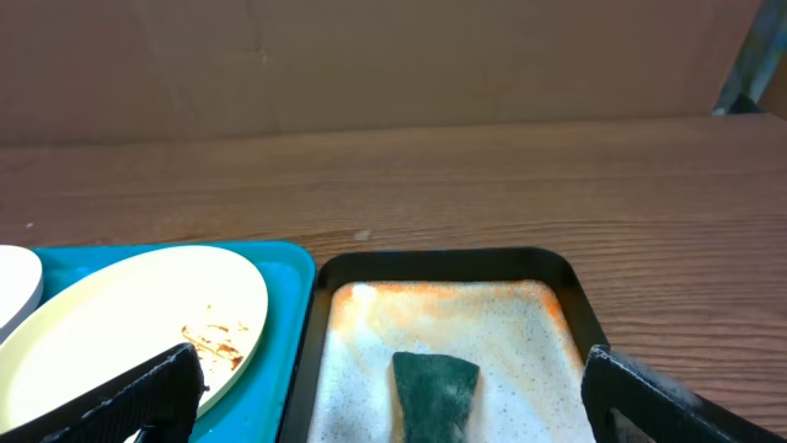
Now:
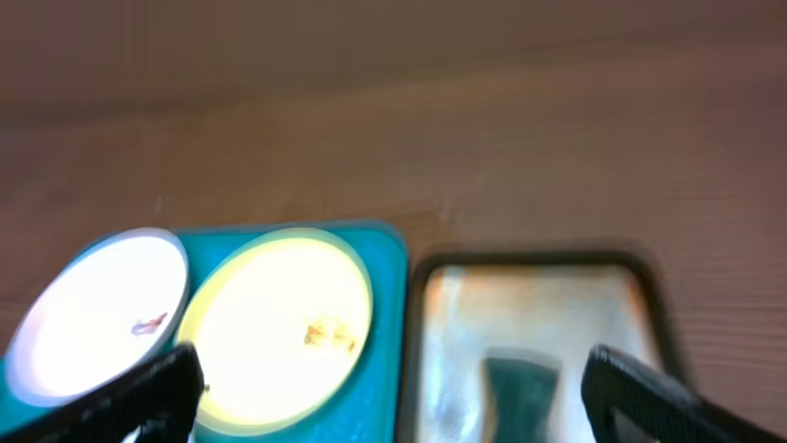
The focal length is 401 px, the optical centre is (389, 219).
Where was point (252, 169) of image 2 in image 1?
[155, 193]
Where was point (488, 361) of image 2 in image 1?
[400, 357]
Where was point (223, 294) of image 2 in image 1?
[81, 306]
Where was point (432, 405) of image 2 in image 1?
[331, 415]
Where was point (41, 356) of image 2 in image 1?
out of view
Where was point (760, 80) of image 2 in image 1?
[632, 148]
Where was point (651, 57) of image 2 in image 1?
[547, 129]
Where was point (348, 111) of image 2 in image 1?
[271, 152]
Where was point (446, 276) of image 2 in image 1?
[359, 285]
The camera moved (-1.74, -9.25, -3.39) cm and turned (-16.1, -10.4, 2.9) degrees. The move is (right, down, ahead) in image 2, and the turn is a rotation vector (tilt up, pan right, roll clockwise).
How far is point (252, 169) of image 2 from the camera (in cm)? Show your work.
Same point in image 1: (155, 193)
Lens distortion: small
Corrected for the turn = (155, 193) rotated by (16.1, 10.4, -2.9) degrees = (231, 92)
Shift in y = 92 − 169 = -77 px
Pixels from centre = 92 − 219 = -127 px
Depth = (focal length × move down − pixels from centre × move ahead) ÷ shift = (401 × (-9.25) − (-127) × (-3.39)) ÷ (-77) = (-3709.25 − 430.53) ÷ (-77) = -4139.78 ÷ (-77) = 53.8 cm
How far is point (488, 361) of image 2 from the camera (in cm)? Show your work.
Same point in image 1: (400, 357)
Lens distortion: small
Corrected for the turn = (400, 357) rotated by (16.1, 10.4, -2.9) degrees = (476, 238)
Shift in y = 238 − 361 = -123 px
Pixels from centre = 238 − 219 = 19 px
Depth = (focal length × move down − pixels from centre × move ahead) ÷ shift = (401 × (-9.25) − 19 × (-3.39)) ÷ (-123) = (-3709.25 − (-64.41)) ÷ (-123) = -3644.84 ÷ (-123) = 29.6 cm
